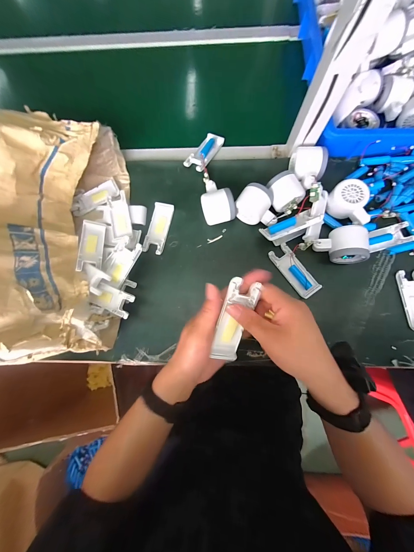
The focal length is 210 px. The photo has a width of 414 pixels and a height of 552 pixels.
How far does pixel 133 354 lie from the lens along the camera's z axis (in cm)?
37.5

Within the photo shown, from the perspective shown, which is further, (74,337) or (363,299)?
(363,299)

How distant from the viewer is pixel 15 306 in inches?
12.11

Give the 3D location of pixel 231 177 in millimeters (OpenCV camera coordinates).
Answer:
(49, -199, 422)

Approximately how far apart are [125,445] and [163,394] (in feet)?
0.32

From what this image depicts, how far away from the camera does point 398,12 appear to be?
36.2 centimetres

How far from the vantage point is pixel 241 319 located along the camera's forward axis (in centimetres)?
24.9

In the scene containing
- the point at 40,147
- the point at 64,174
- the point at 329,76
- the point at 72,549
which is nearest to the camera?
the point at 72,549

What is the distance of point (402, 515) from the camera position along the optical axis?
23.8cm

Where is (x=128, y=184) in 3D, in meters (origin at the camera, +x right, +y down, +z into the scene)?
(-0.165, -0.193, 0.442)

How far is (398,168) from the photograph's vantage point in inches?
15.60

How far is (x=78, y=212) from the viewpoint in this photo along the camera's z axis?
431 mm

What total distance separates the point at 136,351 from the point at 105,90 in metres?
0.83

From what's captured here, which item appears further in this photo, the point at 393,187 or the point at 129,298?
the point at 393,187

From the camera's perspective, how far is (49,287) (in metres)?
0.34

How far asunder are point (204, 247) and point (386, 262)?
13.51 inches

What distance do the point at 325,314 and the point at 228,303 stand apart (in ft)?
0.77

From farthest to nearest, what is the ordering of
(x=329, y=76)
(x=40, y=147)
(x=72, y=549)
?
(x=40, y=147)
(x=329, y=76)
(x=72, y=549)

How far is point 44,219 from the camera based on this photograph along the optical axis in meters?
0.36

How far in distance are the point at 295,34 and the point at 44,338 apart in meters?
0.85

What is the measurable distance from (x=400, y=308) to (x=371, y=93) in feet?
1.42

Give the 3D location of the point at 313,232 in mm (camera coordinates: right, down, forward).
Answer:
(202, -82, 395)
